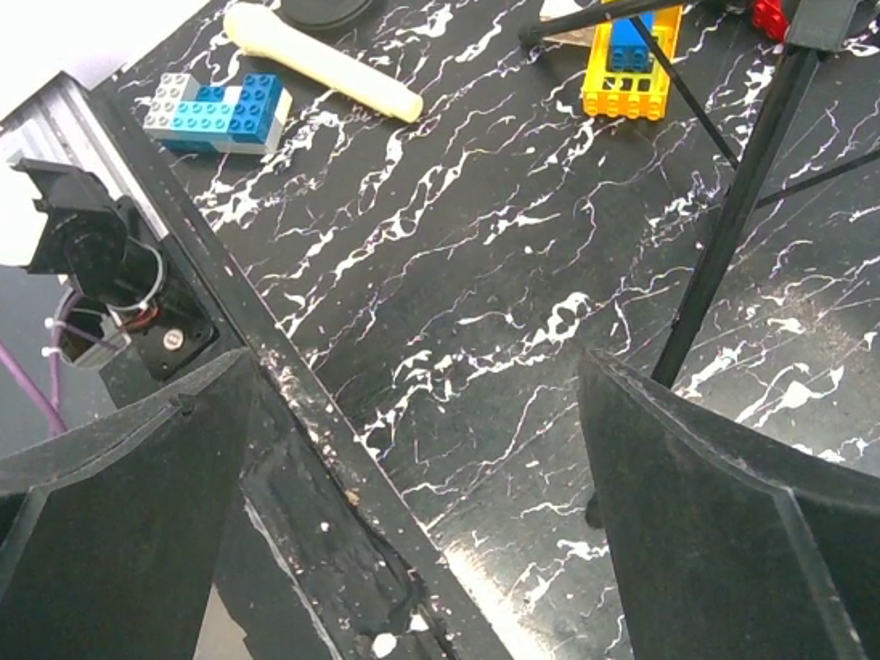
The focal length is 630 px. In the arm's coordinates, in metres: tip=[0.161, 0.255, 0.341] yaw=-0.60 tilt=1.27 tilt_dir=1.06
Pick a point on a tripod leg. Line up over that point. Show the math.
Tripod leg: at (797, 69)
Going straight down, the gripper lands at: (546, 483)
Offset right in the image ≈ 0.137 m
Offset up in the image ≈ 0.146 m
Image right, in the arm's axes = (cos(yaw), sin(yaw)) = (cos(-0.60), sin(-0.60)) = (0.825, -0.565)
Image up, in the arm's axes = (-sin(yaw), cos(yaw)) = (0.565, 0.825)
Move = offset right * image right + offset up * image up = 0.137 * (0.825, -0.565) + 0.146 * (0.565, 0.825) = (0.196, 0.043) m
Target = tip + move = (0.161, 0.255) + (0.196, 0.043) = (0.357, 0.298) m
Length of the move = sqrt(0.196^2 + 0.043^2) = 0.201 m
Already lined up (within 0.02 m)? 0.201 >= 0.02, so no
